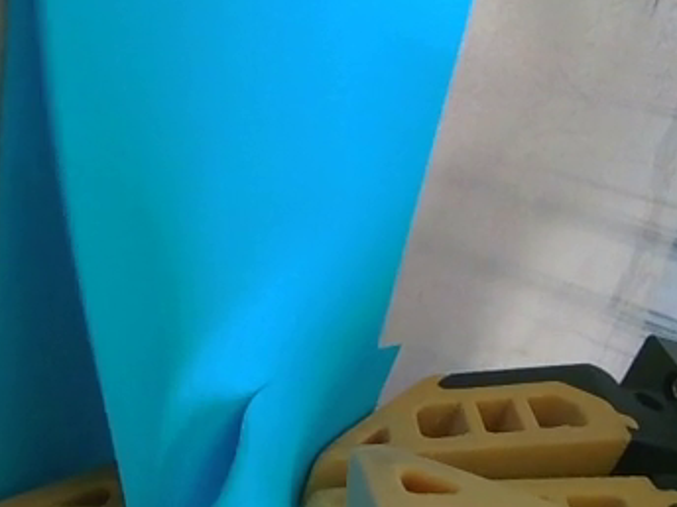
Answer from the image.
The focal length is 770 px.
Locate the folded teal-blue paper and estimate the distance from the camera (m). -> <252, 130>, 0.101 m
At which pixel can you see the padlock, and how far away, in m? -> I can't see the padlock here.
